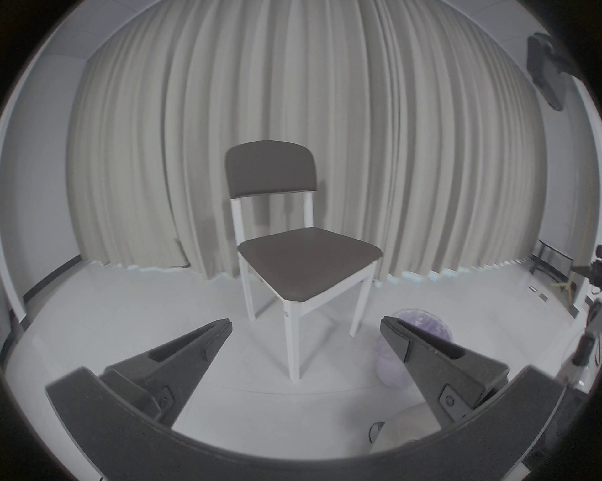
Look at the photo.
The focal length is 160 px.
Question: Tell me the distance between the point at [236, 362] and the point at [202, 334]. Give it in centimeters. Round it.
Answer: Roughly 66 centimeters.

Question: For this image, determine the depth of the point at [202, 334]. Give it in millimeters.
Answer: Roughly 67 millimeters.

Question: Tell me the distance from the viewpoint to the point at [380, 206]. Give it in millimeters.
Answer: Roughly 855 millimeters.

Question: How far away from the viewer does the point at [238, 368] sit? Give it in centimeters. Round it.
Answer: Roughly 50 centimeters.

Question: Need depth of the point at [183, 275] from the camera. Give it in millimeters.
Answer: Roughly 1072 millimeters.

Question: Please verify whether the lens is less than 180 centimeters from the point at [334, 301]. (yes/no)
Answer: Yes.

